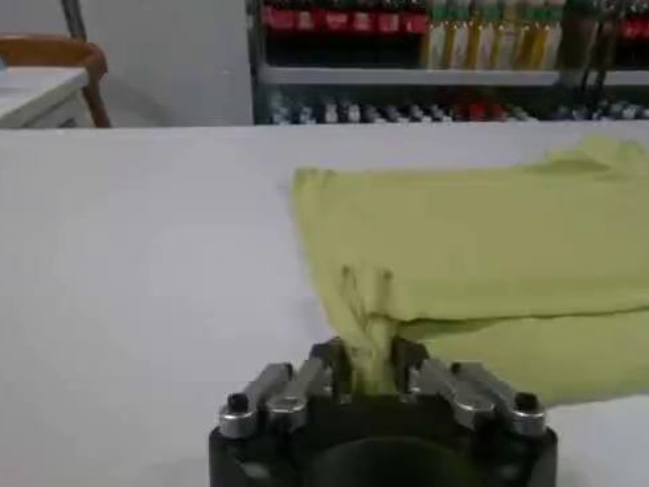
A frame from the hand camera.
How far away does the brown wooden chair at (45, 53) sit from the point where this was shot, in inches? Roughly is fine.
55 in.

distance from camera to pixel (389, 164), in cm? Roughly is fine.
46 cm.

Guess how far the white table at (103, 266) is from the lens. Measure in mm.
299 mm.

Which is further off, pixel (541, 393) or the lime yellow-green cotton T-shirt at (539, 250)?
The lime yellow-green cotton T-shirt at (539, 250).

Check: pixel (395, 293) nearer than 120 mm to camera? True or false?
False.

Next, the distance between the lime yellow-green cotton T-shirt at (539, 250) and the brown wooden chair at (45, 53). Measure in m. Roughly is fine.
1.61 m.

